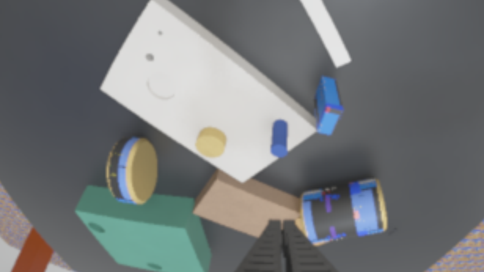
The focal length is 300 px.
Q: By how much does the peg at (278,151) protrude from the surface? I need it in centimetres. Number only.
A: 4.0
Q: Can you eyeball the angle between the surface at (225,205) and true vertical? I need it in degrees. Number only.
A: 90
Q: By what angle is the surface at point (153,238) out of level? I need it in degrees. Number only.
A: 0
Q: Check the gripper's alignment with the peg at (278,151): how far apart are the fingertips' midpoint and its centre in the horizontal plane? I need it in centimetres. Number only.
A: 9.4
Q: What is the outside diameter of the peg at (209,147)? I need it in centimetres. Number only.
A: 3.4
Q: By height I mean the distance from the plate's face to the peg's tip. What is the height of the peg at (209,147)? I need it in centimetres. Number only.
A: 1.5
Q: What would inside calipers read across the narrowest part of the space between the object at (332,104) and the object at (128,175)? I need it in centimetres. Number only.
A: 21.2
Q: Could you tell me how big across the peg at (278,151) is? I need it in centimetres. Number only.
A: 1.7
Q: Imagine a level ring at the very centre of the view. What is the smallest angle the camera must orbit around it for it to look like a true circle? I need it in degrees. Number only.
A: 42
